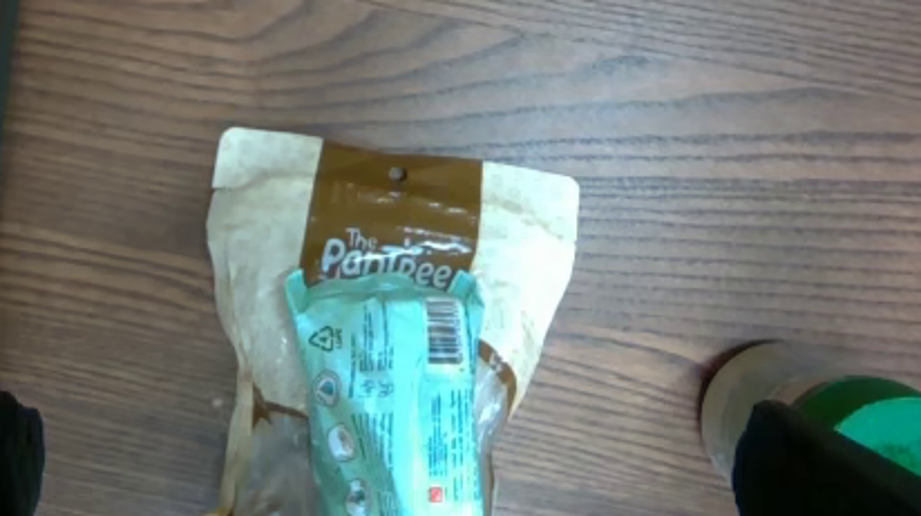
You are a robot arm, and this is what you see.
Is the small green-lidded jar beyond where the jaws end up after a 20 centimetres advance along their pointing direction? Yes or no?

No.

Looking at the gripper, is the small green-lidded jar off to its left or its right?

Right.

Depth of the teal packet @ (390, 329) from the viewer? Spell it out.

Twenty-seven centimetres.

